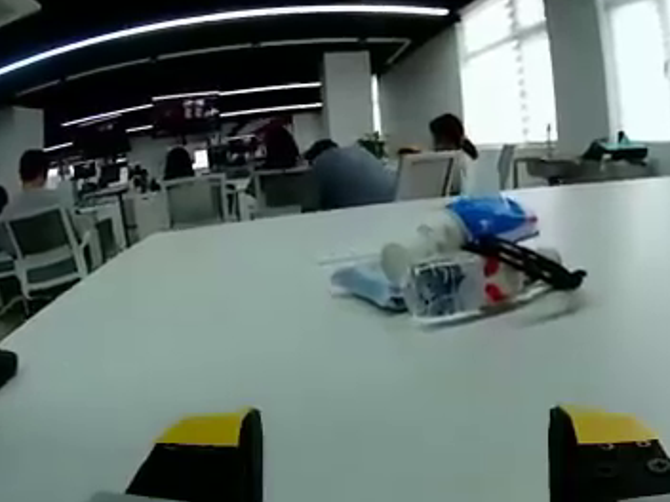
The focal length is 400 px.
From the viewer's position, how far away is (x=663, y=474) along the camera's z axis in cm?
4.9

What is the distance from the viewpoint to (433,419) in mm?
225

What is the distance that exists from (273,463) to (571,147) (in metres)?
3.45

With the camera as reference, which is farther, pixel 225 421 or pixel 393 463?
pixel 393 463

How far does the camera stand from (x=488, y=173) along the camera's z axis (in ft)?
1.66

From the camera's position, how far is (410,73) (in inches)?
209.24

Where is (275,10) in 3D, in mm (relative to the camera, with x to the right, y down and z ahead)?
(-742, -2480, 3680)

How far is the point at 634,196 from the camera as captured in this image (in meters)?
0.90

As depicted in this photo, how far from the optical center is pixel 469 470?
0.578 feet

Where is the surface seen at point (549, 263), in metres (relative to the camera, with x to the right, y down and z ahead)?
(0.192, 0.013, 0.329)

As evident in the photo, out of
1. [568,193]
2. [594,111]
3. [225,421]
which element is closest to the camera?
[225,421]

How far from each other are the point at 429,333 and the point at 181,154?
3.00m

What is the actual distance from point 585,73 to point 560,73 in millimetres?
321

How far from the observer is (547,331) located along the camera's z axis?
0.30 m

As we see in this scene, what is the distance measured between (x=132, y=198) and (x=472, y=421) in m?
3.97

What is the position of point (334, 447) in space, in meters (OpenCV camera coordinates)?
(-0.005, 0.113, 0.214)

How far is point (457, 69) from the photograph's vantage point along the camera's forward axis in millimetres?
4671

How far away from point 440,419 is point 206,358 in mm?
218

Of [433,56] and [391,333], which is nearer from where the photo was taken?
[391,333]

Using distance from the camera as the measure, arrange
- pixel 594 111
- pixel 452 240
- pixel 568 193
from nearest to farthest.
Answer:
pixel 452 240 → pixel 568 193 → pixel 594 111

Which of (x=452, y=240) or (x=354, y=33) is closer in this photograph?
(x=452, y=240)

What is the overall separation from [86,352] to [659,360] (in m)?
0.52

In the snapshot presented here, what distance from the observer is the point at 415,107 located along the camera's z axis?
17.413 feet
